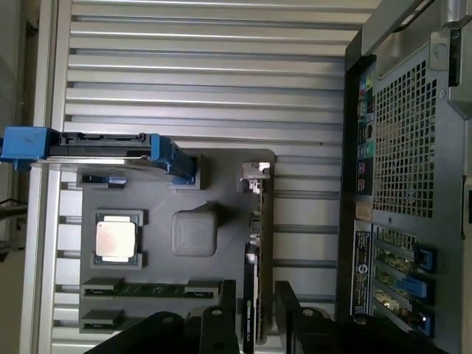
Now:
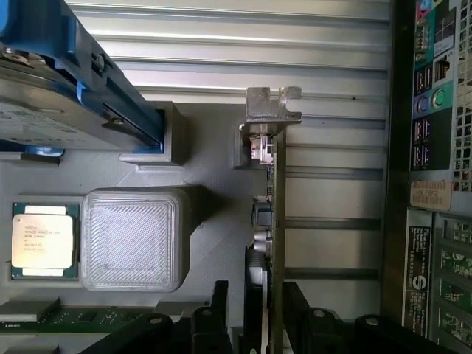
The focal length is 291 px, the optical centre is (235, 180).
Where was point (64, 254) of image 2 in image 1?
[129, 247]
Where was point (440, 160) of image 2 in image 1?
[369, 189]
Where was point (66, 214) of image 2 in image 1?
[130, 221]
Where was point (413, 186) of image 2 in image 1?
[357, 205]
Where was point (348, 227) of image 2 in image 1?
[316, 231]
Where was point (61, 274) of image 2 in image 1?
[126, 261]
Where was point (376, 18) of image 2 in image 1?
[336, 89]
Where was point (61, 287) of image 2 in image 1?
[126, 269]
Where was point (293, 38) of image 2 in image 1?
[279, 103]
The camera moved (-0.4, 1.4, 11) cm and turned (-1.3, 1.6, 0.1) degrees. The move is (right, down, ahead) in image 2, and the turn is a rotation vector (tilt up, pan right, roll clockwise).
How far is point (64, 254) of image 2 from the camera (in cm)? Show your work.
Match in image 1: (129, 247)
Lens distortion: small
With the camera's turn undone = (129, 247) rotated by (1.3, -1.6, -0.1) degrees = (120, 241)
Disparity in x = 120 − 64 = 56 px
Pixels from centre = 120 − 235 = -115 px
Depth = (focal length × move right − pixels from centre × move ahead) / disparity = (291 × (-0.4) − (-115) × 11) / 56 = (-116.4 − (-1265)) / 56 = 1148.6 / 56 = 20.5 cm
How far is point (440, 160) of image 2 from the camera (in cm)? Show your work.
Match in image 1: (369, 189)
Lens distortion: small
With the camera's turn undone = (369, 189) rotated by (1.3, -1.6, -0.1) degrees = (359, 182)
Disparity in x = 359 − 440 = -81 px
Pixels from centre = 359 − 235 = 124 px
Depth = (focal length × move right − pixels from centre × move ahead) / disparity = (291 × (-0.4) − 124 × 11) / (-81) = (-116.4 − 1364) / (-81) = -1480.4 / (-81) = 18.3 cm
